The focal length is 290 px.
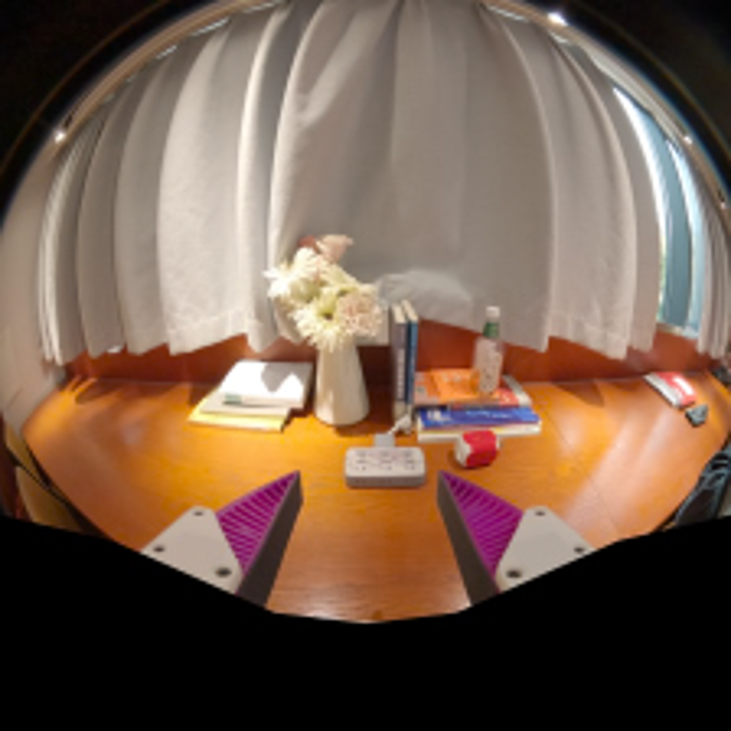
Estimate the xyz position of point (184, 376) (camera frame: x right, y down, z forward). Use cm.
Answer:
(-63.0, 4.2, 84.4)

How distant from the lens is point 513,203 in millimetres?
504

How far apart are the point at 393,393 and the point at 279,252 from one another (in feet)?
1.258

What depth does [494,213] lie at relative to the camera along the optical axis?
1.811ft

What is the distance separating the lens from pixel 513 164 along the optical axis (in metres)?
0.457

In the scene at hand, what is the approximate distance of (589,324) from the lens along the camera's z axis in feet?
1.916

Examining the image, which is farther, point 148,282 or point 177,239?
point 148,282

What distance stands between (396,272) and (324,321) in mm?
277

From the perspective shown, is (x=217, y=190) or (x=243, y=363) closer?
(x=217, y=190)

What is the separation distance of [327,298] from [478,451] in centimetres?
38.5

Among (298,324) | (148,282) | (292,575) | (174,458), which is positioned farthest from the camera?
(148,282)

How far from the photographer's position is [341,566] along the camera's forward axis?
0.329 metres

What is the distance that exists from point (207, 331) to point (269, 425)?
0.969ft

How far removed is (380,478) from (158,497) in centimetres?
45.2

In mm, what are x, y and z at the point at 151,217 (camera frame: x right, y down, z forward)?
(-601, -414, 536)

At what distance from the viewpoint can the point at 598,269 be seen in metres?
0.518

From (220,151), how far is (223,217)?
0.637ft

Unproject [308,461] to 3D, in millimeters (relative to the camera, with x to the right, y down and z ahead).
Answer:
(-114, 191, 534)

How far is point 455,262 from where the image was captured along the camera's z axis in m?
0.661

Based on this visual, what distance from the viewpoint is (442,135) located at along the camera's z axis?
498 mm

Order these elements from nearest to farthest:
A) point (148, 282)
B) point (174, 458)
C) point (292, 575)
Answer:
point (292, 575)
point (174, 458)
point (148, 282)

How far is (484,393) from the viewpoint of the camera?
612 millimetres

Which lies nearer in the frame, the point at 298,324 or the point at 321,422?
the point at 298,324
